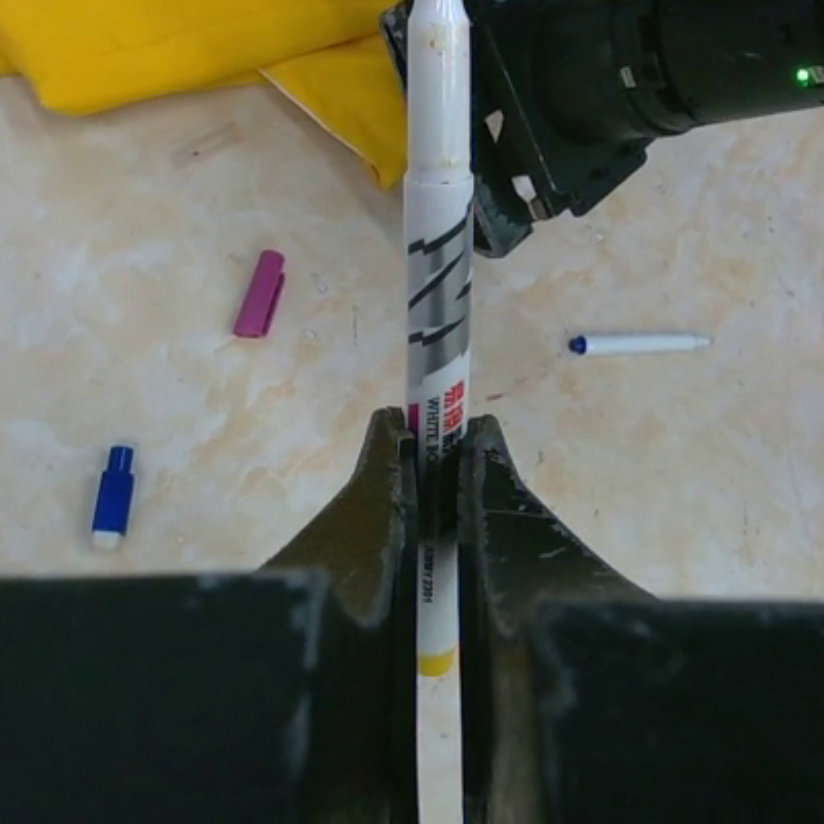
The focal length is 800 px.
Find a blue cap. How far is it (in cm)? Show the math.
Position in the image: (113, 492)
Endpoints: (106, 546), (123, 445)
Apparent span = sqrt((123 - 106)^2 + (546 - 445)^2) = 102 px
True span: about 3.8 cm
Depth = focal length * true span / apparent span = 800 * 3.8 / 102 = 29.8 cm
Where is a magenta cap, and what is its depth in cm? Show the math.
Position in the image: (261, 294)
Endpoints: (249, 336), (277, 250)
Apparent span = sqrt((277 - 249)^2 + (336 - 250)^2) = 90 px
True span: about 4.1 cm
Depth = focal length * true span / apparent span = 800 * 4.1 / 90 = 36.4 cm
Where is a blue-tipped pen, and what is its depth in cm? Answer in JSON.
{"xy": [636, 343], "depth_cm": 41.0}
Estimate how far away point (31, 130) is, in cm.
34.9
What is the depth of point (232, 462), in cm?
33.2
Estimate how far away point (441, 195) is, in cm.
10.9
